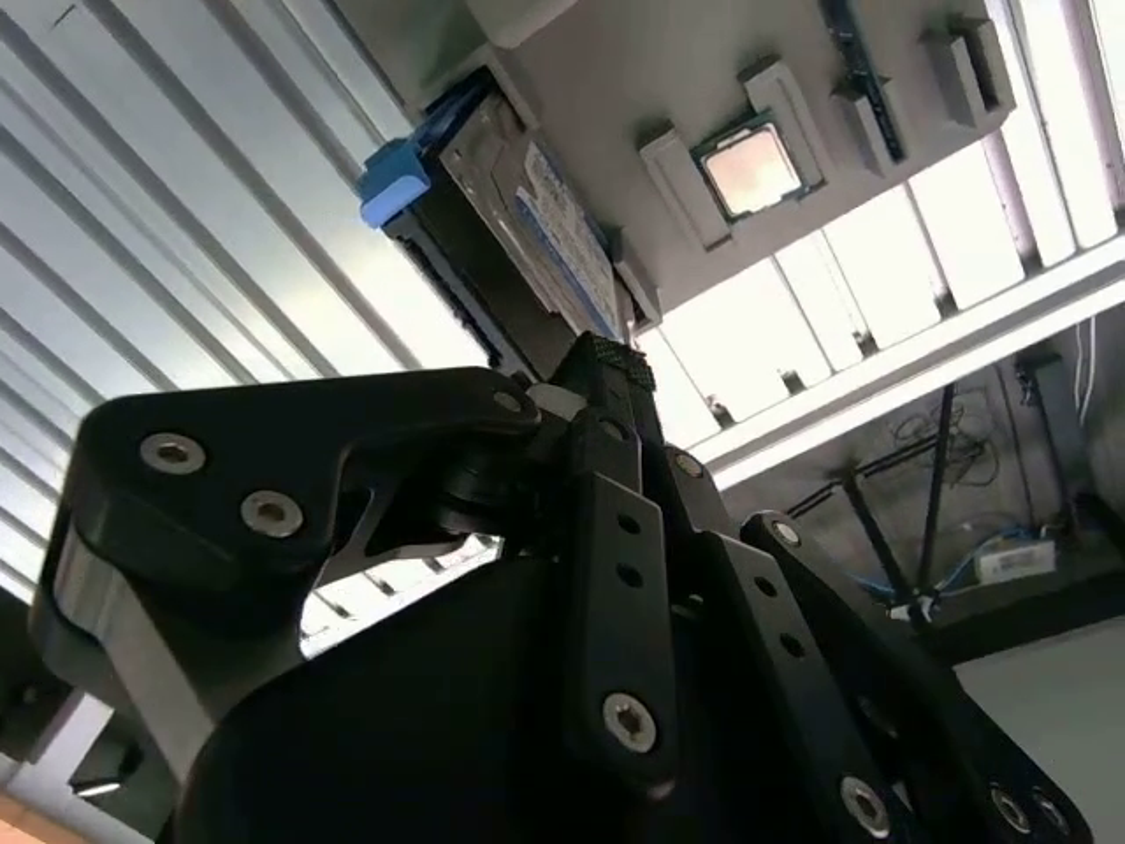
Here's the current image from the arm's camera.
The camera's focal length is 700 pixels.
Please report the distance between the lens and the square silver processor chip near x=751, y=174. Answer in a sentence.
In camera coordinates, the square silver processor chip near x=751, y=174 has a depth of 11.3 in.

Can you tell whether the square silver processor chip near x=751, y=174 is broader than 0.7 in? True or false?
true

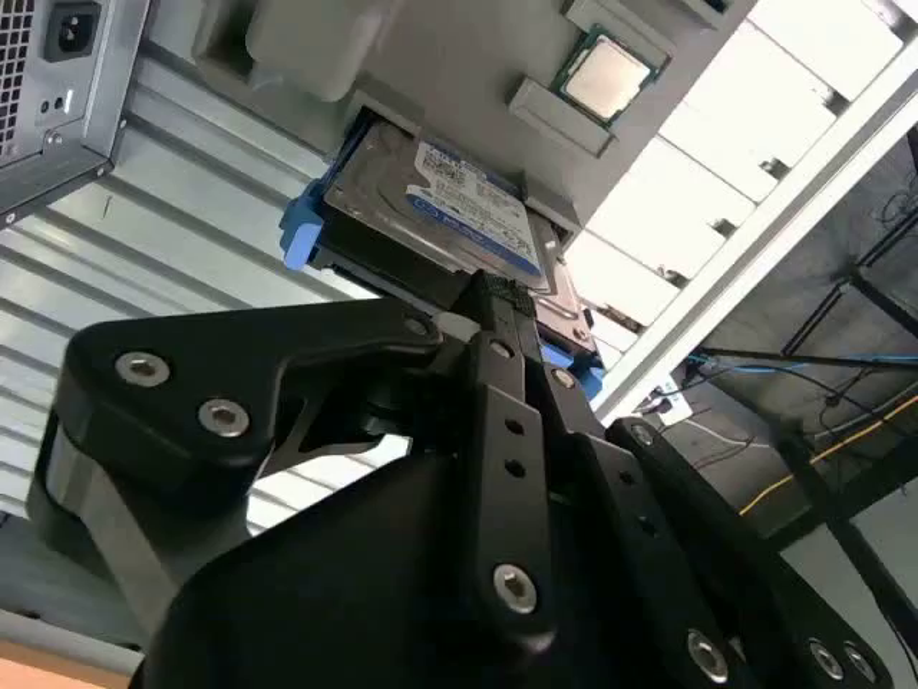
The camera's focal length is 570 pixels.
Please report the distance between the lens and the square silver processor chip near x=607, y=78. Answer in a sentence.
In camera coordinates, the square silver processor chip near x=607, y=78 has a depth of 10.7 in.

